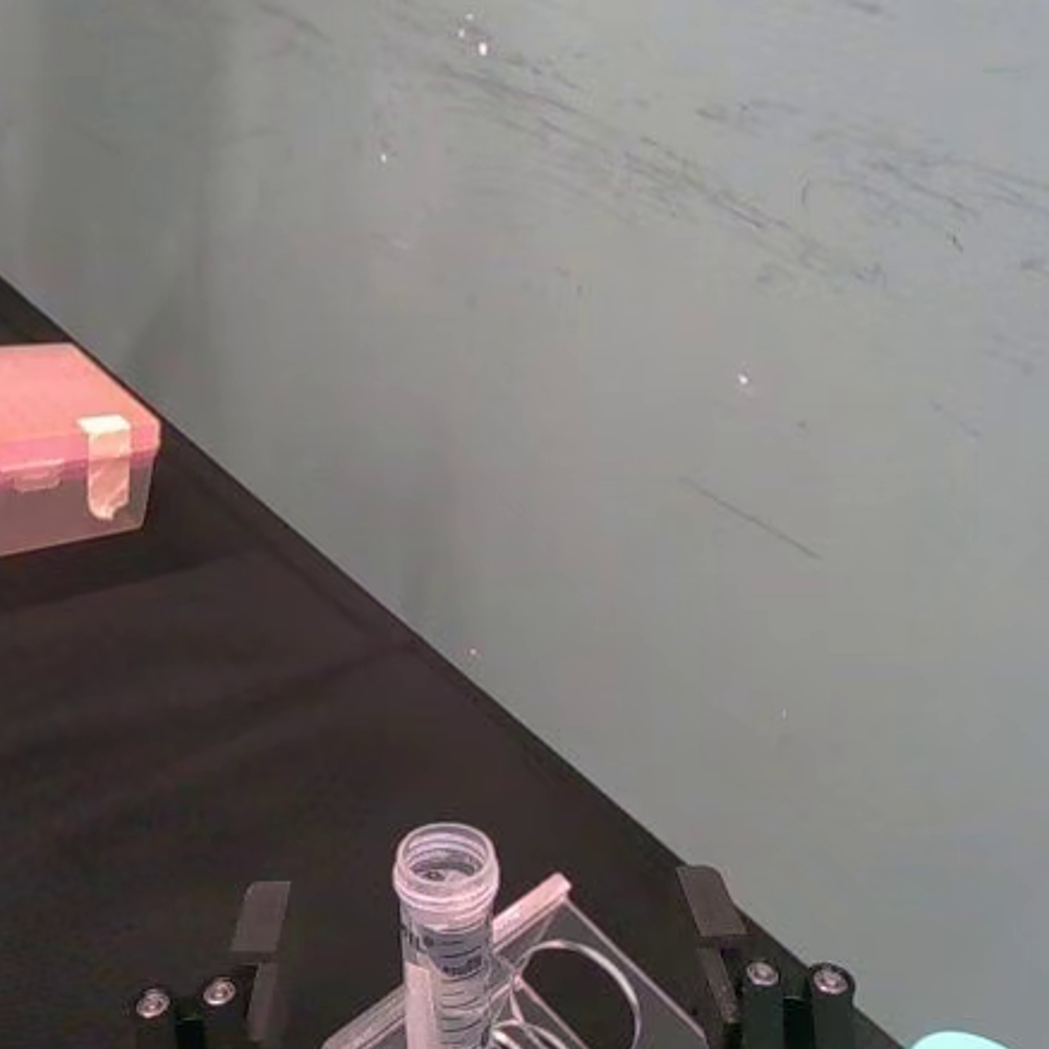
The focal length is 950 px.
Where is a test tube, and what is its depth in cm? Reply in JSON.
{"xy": [449, 868], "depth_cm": 16.9}
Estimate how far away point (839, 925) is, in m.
0.715
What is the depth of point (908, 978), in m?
0.688
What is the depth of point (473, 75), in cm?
73.3
